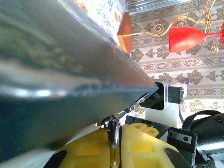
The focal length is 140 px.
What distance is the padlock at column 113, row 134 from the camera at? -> 2.8 inches
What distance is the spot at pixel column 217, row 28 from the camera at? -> 24.4 inches
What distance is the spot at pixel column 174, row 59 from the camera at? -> 26.8 inches
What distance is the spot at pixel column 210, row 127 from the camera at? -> 8.3 inches
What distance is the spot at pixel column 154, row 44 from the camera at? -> 28.0 inches
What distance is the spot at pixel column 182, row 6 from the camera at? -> 26.4 inches
